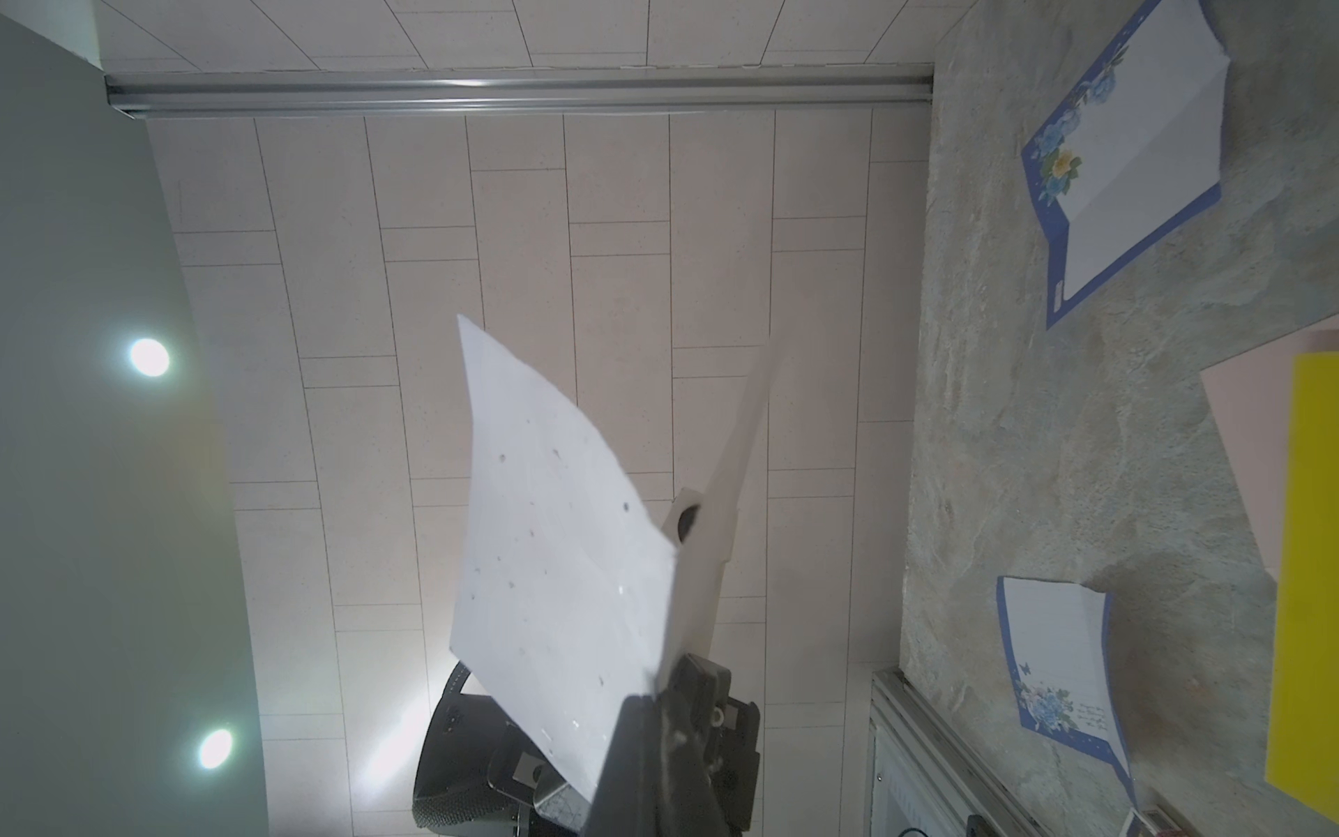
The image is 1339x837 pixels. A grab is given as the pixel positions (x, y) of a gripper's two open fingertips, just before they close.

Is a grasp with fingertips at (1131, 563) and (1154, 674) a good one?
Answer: Yes

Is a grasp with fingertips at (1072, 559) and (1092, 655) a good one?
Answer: No

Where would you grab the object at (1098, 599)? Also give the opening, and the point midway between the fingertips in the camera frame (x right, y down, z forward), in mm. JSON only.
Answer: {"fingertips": [[1097, 566], [1124, 696]], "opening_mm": 83, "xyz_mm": [338, 126, 341]}

